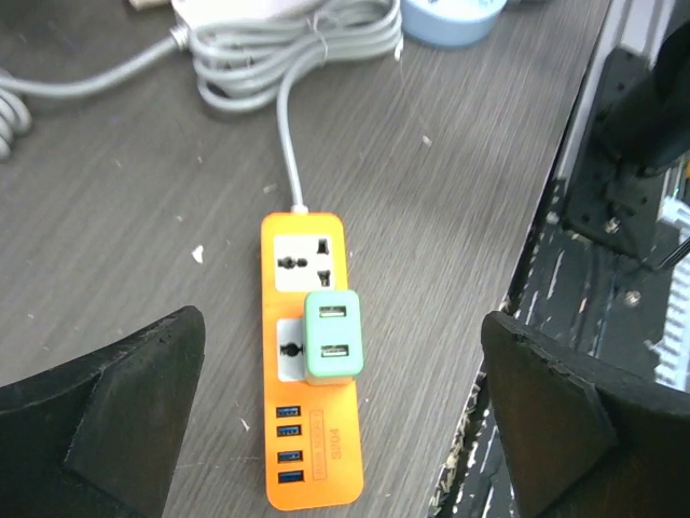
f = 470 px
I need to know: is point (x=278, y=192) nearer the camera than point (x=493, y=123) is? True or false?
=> true
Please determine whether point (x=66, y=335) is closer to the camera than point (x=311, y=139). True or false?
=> true
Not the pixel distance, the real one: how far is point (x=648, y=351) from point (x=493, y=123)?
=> 20.0 centimeters
